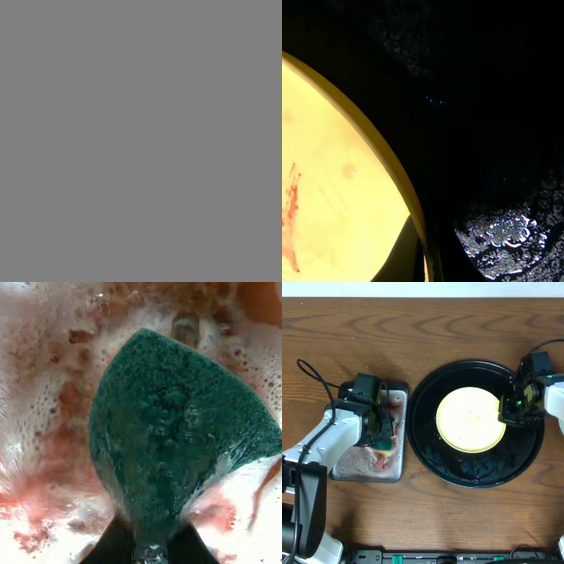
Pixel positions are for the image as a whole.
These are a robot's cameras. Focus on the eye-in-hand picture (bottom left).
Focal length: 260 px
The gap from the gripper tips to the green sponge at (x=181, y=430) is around 0.040 meters.
